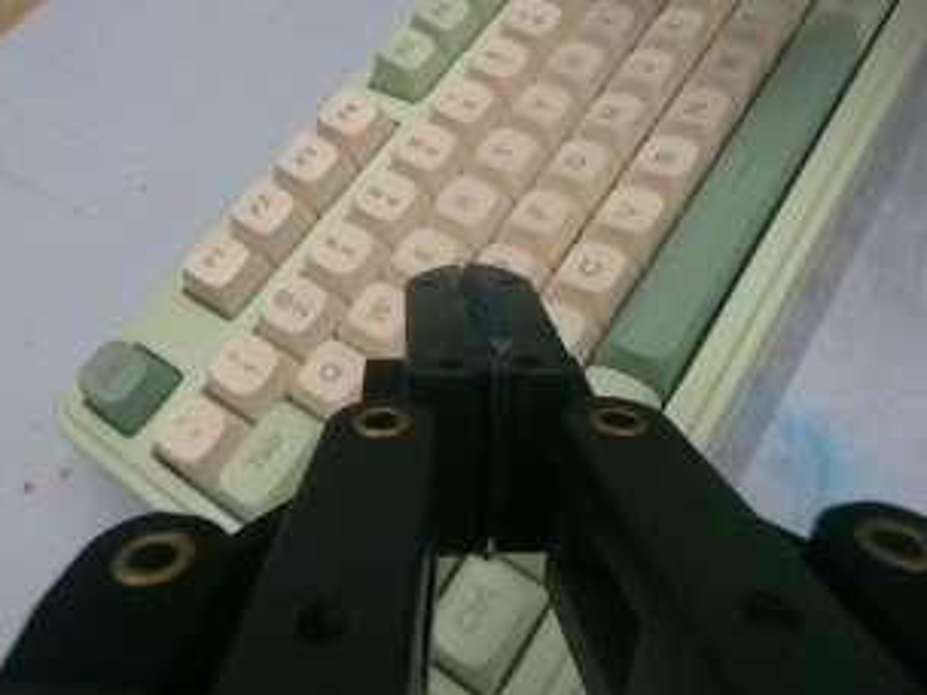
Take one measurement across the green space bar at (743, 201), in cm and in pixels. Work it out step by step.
Actual size ≈ 1.8 cm
Edge pixels: (704, 180), (771, 217)
Size in the image = √((771 - 704)² + (217 - 180)²) = 77 px
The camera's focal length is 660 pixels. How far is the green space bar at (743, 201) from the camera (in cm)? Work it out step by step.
Distance = focal length × actual size / size in the image = 660 × 1.8 / 77 = 15.4 cm
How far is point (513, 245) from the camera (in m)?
0.164
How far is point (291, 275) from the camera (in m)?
0.172
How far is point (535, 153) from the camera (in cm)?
17.4
